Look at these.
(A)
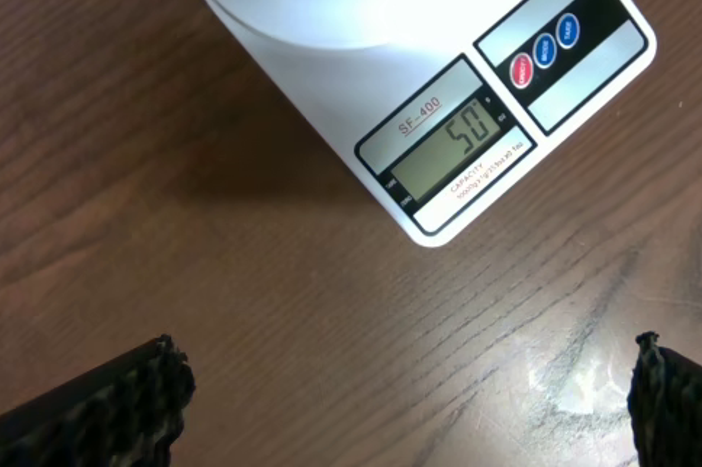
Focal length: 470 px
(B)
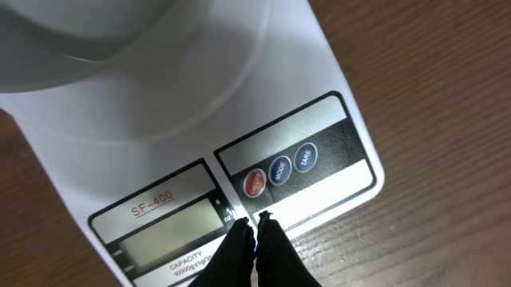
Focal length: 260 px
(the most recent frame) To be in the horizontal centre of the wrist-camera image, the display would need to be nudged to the right.
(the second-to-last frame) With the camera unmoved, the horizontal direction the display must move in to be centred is left.
